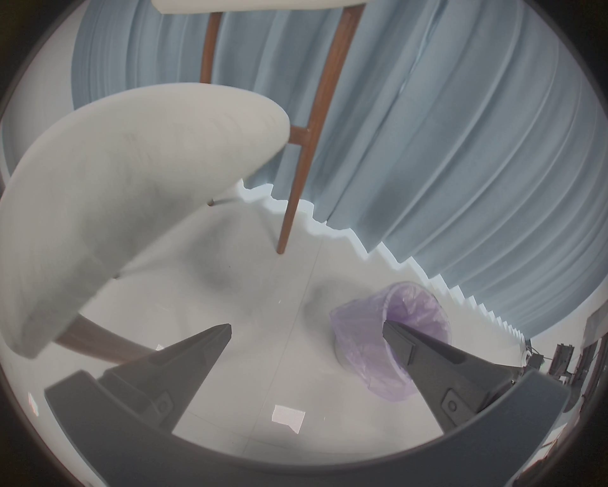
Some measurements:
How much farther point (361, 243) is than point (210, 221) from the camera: 17 cm.
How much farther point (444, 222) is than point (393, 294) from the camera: 17 cm.
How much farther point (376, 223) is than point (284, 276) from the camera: 8 cm.
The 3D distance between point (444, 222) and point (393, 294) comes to 41 cm.
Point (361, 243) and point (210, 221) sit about 63 cm from each other.
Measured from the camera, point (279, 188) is 60 cm away.
